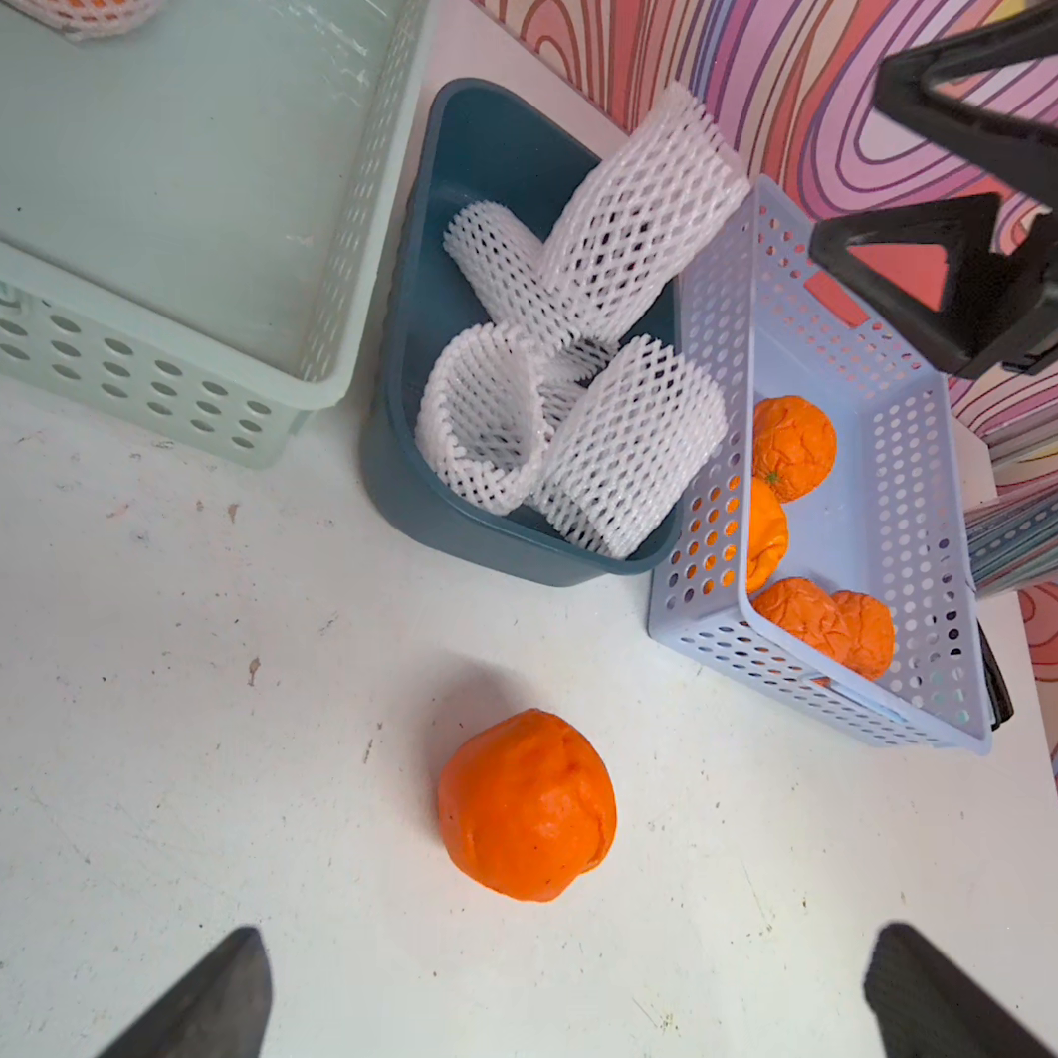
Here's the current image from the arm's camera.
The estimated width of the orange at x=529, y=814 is 2.7 inches.
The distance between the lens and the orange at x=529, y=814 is 10.1 inches.
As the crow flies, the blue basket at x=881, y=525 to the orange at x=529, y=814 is 18.0 inches.
